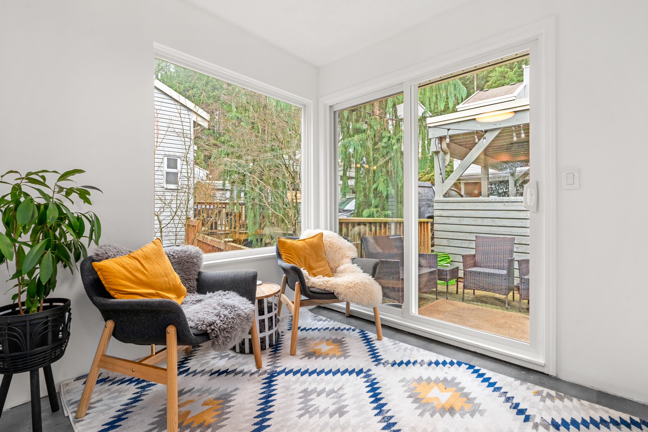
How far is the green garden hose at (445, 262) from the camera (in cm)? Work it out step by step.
Endpoints: (444, 252), (447, 285)
Real span ~ 26.0 cm
Span in pixels = sqrt((447 - 444)**2 + (285 - 252)**2) = 33 px
Focal length ~ 330 px
Depth = focal length * real span / span in pixels = 330 * 26.0 / 33 = 260.0 cm
